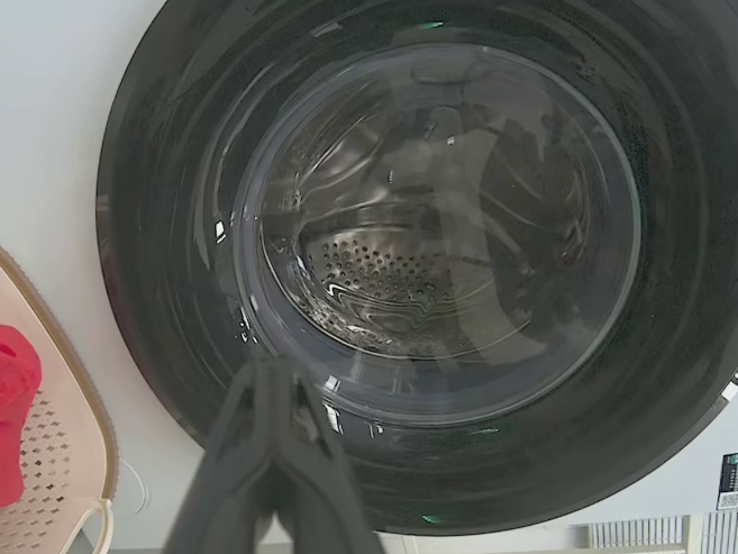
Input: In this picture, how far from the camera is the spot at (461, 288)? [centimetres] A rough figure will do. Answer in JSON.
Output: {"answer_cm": 44}
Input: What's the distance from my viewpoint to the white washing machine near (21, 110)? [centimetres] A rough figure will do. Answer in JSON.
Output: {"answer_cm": 36}
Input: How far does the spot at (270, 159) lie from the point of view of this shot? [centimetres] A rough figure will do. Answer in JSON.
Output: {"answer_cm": 39}
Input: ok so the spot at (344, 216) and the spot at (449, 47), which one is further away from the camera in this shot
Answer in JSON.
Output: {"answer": "spot at (344, 216)"}
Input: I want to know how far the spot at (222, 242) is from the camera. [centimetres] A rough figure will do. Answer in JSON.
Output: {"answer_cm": 41}
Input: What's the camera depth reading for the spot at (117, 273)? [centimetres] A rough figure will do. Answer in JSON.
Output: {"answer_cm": 39}
